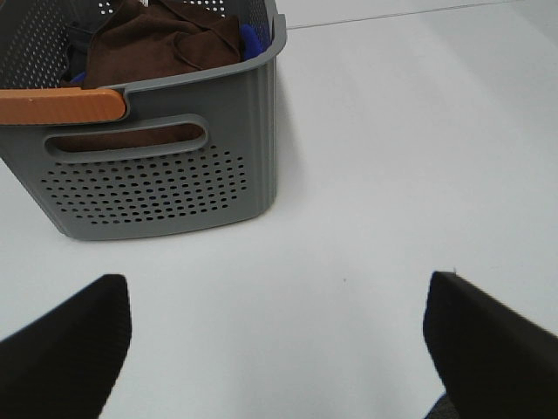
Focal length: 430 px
<question>Find which of the orange handle at (61, 106) and the basket at (157, 188) lies farther from the camera.</question>
<answer>the basket</answer>
<question>What's the range from the camera to the spot at (400, 147)?</question>
<answer>51.5 centimetres</answer>
<question>Give the depth of the spot at (168, 170) relative to the camera.</question>
<answer>36.2 centimetres</answer>
<question>Ranking the spot at (252, 256) and the spot at (487, 54) by distance from the camera, which comes out farther?</question>
<answer>the spot at (487, 54)</answer>
<question>How far apart are the spot at (551, 168) and the basket at (157, 188) in real space, point to point?</question>
<answer>42.5 centimetres</answer>
